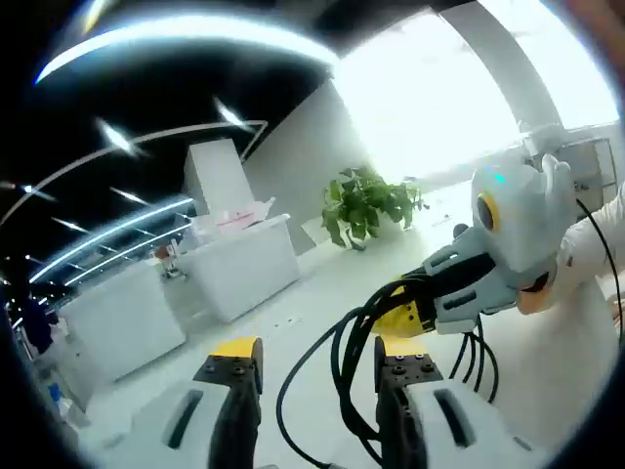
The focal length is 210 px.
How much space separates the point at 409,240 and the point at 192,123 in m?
3.17

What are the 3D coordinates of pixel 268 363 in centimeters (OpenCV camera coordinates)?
(-9.0, 21.9, 30.5)

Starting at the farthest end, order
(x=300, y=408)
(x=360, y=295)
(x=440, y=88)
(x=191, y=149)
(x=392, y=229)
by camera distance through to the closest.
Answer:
1. (x=191, y=149)
2. (x=440, y=88)
3. (x=392, y=229)
4. (x=360, y=295)
5. (x=300, y=408)

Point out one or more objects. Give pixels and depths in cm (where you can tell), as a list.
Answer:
- cable (347,377)
- potted green plant (363,203): 74.1 cm
- desktop (547,362)

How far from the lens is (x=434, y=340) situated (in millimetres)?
216

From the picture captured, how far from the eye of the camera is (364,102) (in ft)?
6.68

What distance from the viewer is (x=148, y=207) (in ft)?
10.64

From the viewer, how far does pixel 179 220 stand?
13.261 ft

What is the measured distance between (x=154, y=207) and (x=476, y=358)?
4951mm

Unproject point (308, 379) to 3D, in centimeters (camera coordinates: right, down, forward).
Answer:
(-1.6, 19.7, 24.0)

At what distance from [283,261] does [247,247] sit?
15.0cm

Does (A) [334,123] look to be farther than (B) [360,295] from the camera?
Yes

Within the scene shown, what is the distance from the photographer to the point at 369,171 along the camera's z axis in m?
0.73

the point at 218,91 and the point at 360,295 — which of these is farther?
the point at 218,91

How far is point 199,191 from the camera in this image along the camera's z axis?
2.54 metres

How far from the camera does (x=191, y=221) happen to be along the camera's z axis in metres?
0.52

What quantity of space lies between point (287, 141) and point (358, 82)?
149.0 centimetres

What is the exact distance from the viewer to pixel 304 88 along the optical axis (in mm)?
2433
